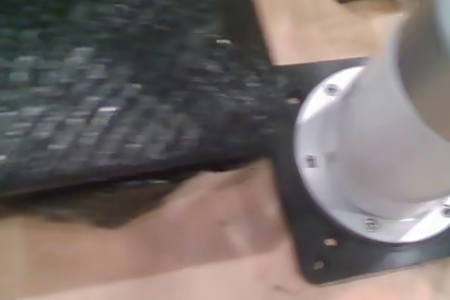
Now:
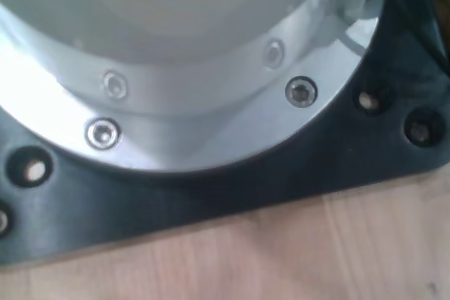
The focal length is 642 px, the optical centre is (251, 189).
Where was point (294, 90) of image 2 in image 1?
[444, 210]
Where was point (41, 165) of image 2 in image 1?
[333, 239]
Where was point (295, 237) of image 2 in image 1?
[440, 275]
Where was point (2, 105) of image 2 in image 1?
[328, 211]
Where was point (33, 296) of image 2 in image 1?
[333, 298]
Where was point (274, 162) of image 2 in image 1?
[430, 241]
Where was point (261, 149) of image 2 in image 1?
[433, 234]
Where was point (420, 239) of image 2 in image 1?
out of view
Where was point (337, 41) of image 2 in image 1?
out of view
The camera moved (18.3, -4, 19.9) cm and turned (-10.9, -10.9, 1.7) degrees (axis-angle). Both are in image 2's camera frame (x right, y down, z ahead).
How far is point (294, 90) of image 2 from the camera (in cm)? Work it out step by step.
Same point in image 1: (444, 210)
Lens distortion: small
Corrected for the turn = (444, 210) rotated by (10.9, 10.9, -1.7) degrees = (590, 75)
Disparity in x = 590 − 294 = 296 px
Pixels from centre = 590 − 251 = 339 px
Depth = (focal length × move right − pixels from centre × move ahead) ÷ disparity = (642 × 18.3 − 339 × 19.9) ÷ 296 = (11748.6 − 6746.1) ÷ 296 = 5002.5 ÷ 296 = 16.9 cm
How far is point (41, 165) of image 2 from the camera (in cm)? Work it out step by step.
Same point in image 1: (333, 239)
Lens distortion: small
Corrected for the turn = (333, 239) rotated by (10.9, 10.9, -1.7) degrees = (462, 111)
Disparity in x = 462 − 41 = 421 px
Pixels from centre = 462 − 251 = 211 px
Depth = (focal length × move right − pixels from centre × move ahead) ÷ disparity = (642 × 18.3 − 211 × 19.9) ÷ 421 = (11748.6 − 4198.9) ÷ 421 = 7549.7 ÷ 421 = 17.9 cm
